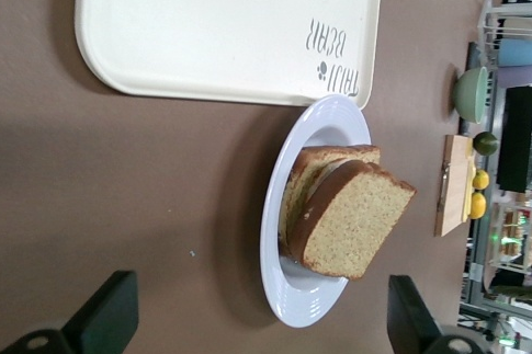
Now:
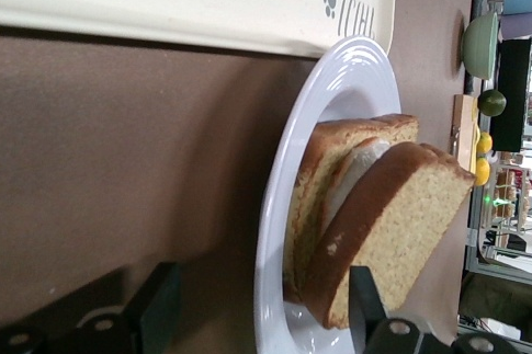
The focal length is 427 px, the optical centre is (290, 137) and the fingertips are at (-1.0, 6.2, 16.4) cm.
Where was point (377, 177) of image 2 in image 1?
[334, 177]
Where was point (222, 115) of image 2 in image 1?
[248, 141]
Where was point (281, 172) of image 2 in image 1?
[279, 170]
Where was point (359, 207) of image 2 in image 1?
[323, 193]
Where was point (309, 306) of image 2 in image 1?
[293, 251]
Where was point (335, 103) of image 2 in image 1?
[318, 135]
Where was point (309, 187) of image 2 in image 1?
[298, 183]
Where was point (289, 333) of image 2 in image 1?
[280, 268]
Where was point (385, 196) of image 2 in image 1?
[338, 188]
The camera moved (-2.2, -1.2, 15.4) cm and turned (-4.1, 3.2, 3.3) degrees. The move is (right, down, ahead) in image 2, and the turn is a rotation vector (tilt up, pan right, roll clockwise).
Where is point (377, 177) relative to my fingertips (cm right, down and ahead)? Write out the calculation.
Same point in image 1: (334, 177)
Lens distortion: small
Corrected for the turn = (334, 177) rotated by (4.1, -3.2, -3.3) degrees = (311, 144)
Parallax in x = 311 - 377 = -66 px
Pixels from centre = 311 - 290 = 21 px
Depth = (focal length · move right - pixels from centre · move ahead) / parallax = (427 · (-2.2) - 21 · 15.4) / (-66) = (-939.4 - 323.4) / (-66) = -1262.8 / (-66) = 19.1 cm
Right of the camera = (x - centre x) · depth / focal length = (377 - 290) · 19.1 / 427 = 3.9 cm
Down from the camera = (y - centre y) · depth / focal length = (177 - 137) · 19.1 / 427 = 1.8 cm
From the fingertips = (right, down, depth) - fingertips = (3.9, 1.8, 19.1) - (-1.0, 6.2, 16.4) = (4.9, -4.4, 2.7) cm
Between the fingers? no
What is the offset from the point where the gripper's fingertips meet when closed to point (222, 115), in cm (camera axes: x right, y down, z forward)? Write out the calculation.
Same point in image 1: (248, 141)
Lens distortion: small
Corrected for the turn = (248, 141) rotated by (4.1, -3.2, -3.3) degrees = (223, 113)
Parallax in y = 113 - 115 = -2 px, too small to triangulate
Depth ≈ 18.8 cm
Right of the camera = (x - centre x) · depth / focal length = (222 - 290) · 18.8 / 427 = -3.0 cm
Down from the camera = (y - centre y) · depth / focal length = (115 - 137) · 18.8 / 427 = -1.0 cm
From the fingertips = (right, down, depth) - fingertips = (-3.0, -1.0, 18.8) - (-1.0, 6.2, 16.4) = (-2.0, -7.2, 2.4) cm
Between the fingers? no
